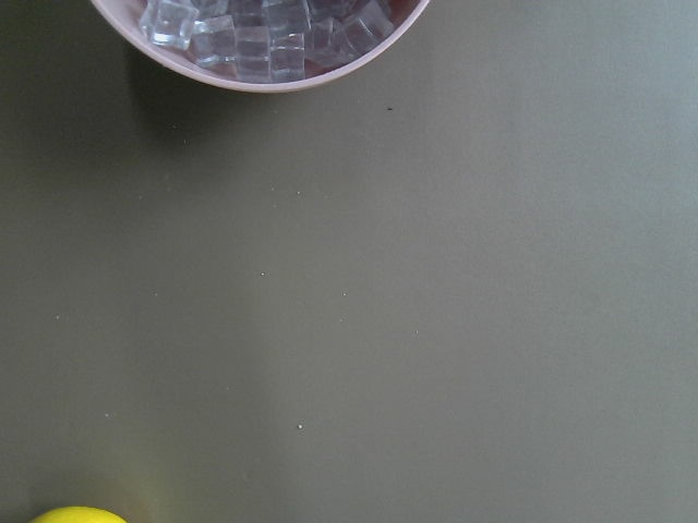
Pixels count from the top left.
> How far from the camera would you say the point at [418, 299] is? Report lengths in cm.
36.6 cm
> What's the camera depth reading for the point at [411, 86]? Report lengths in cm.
34.9 cm
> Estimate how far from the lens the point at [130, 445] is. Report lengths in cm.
36.8 cm
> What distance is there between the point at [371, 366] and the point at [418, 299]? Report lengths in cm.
6.1 cm
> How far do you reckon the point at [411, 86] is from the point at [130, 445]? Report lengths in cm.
32.7 cm
